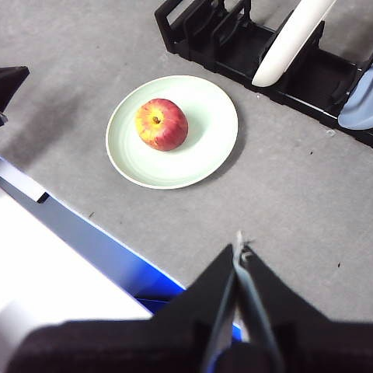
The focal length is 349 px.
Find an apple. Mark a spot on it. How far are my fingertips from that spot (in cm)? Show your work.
Where the fingertips would meet: at (238, 253), depth ≈ 13.4 cm
Apple: at (162, 124), depth ≈ 47.8 cm
Forward = object depth - fingertip depth = 47.8 - 13.4 = 34.4 cm
Right of the fingertips ≈ -10.3 cm
Down from the fingertips ≈ -10.9 cm
Total distance = √(forward² + right² + down²) = √(34.4² + (-10.3)² + (-10.9)²) = 37.5 cm
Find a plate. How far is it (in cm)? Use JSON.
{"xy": [211, 134], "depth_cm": 54.1}
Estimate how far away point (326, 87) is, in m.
0.55
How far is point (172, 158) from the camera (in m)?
0.53
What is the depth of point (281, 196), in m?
0.49
